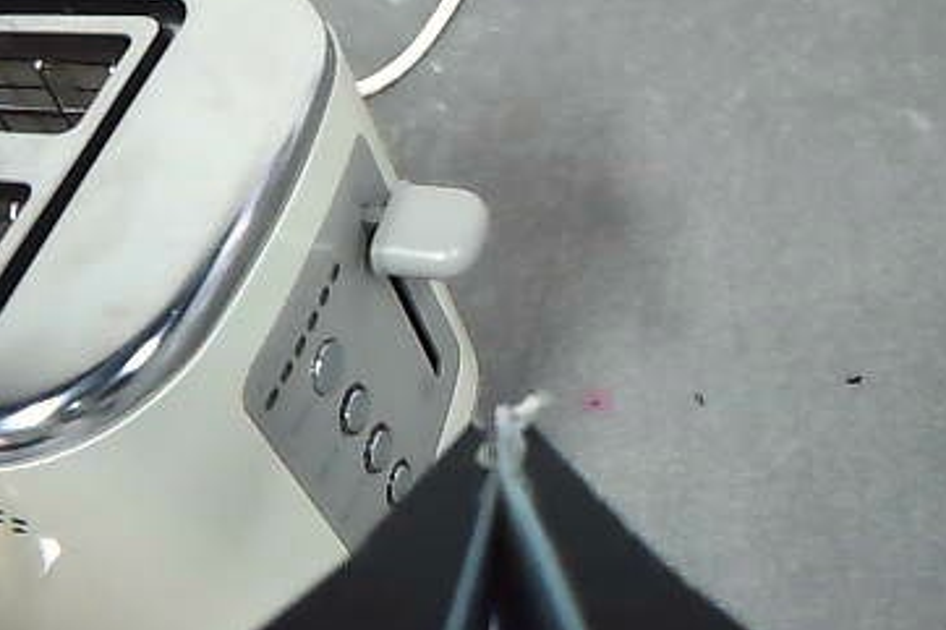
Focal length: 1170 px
| lateral gap from the fingertips to the toaster | 106mm left |
| the button distance from viewpoint | 296mm |
| approach-axis distance from fingertips to the toaster | 101mm |
| left or right from the jaws to the button | Left |
